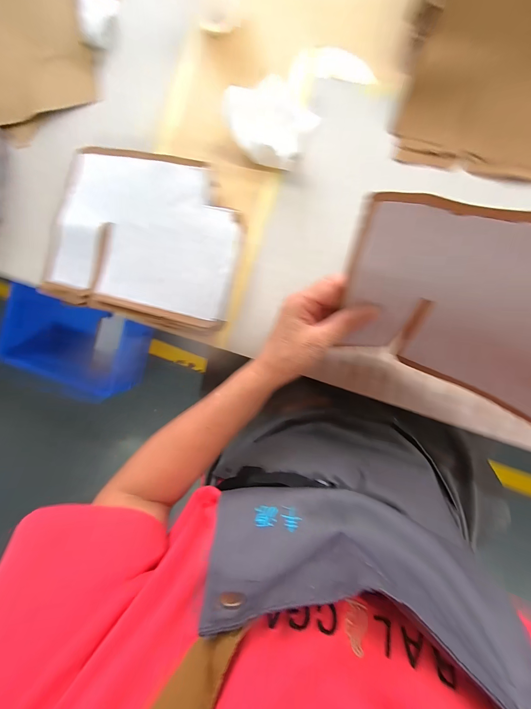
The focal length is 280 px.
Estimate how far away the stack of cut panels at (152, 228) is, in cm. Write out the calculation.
Opposite edges: (58, 213), (239, 255)
Actual span ≈ 24.4 cm
Span in pixels = √((239 - 58)² + (255 - 213)²) = 186 px
Depth = focal length × actual span / span in pixels = 280 × 24.4 / 186 = 36.7 cm
